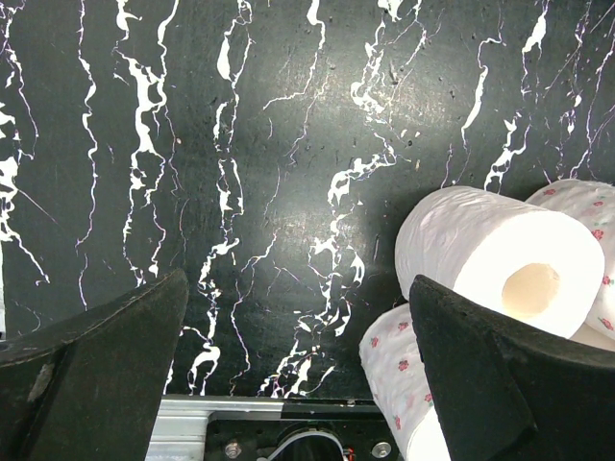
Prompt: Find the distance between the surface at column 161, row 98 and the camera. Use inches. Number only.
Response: 10.5

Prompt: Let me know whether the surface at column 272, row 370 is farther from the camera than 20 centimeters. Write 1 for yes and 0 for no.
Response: 1

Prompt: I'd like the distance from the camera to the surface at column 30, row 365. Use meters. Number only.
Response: 0.065

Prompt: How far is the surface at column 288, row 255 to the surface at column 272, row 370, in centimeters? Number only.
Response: 11.2

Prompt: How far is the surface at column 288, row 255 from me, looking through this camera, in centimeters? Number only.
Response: 31.4

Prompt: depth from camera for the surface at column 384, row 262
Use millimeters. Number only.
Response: 329

